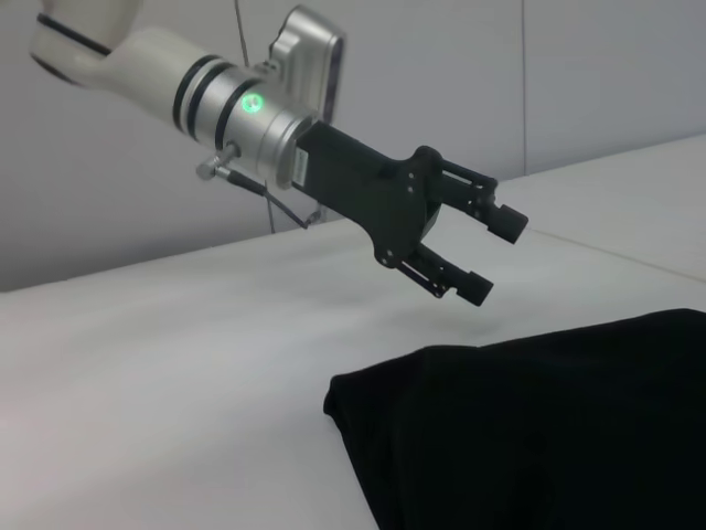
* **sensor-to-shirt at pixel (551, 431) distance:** 0.35 m.
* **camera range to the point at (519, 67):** 0.94 m.
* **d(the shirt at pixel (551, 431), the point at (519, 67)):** 0.71 m.
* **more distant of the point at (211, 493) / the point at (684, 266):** The point at (684, 266).
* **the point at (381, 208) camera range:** 0.41 m.
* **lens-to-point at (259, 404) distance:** 0.42 m.
